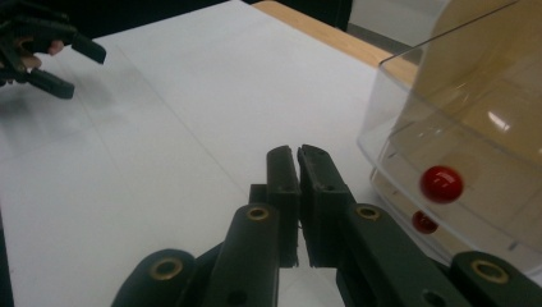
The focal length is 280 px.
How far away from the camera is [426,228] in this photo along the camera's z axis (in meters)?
0.200

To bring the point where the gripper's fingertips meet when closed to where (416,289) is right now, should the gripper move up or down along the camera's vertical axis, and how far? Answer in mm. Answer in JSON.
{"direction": "down", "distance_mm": 17}

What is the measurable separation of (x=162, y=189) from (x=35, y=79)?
18.7 cm

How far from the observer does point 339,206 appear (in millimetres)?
75

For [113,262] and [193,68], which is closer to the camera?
[113,262]

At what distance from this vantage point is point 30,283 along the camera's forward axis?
22.7cm

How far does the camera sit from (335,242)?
7.6cm

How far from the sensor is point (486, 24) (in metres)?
0.197

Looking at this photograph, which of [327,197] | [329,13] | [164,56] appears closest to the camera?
[327,197]

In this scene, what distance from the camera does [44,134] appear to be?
340mm

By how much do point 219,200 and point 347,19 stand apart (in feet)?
6.094

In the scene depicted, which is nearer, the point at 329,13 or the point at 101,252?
the point at 101,252

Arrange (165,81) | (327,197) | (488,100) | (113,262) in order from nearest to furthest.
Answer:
1. (327,197)
2. (113,262)
3. (488,100)
4. (165,81)

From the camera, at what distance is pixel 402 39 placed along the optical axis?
1.670 metres

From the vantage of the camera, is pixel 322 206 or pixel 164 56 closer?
pixel 322 206

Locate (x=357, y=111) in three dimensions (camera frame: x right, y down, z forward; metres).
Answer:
(0.117, -0.055, 0.373)

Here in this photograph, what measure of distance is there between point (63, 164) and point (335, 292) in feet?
1.034

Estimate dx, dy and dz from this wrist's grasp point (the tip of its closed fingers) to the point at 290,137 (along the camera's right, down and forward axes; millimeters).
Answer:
(16, -26, 229)

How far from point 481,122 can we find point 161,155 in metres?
0.356

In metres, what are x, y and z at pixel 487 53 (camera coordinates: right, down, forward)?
(0.185, -0.085, 0.235)

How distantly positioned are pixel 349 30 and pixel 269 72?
1.692 meters

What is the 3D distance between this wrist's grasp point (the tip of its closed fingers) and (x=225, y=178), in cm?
19.7

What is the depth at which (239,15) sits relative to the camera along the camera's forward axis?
574 mm

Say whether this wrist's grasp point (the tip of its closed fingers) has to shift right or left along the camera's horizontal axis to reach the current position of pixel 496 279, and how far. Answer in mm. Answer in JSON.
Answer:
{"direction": "right", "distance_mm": 36}

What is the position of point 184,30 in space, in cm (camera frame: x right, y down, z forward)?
(-16.5, -23.6, 53.1)

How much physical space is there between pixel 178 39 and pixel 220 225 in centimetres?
38.8

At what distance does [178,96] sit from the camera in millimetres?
395
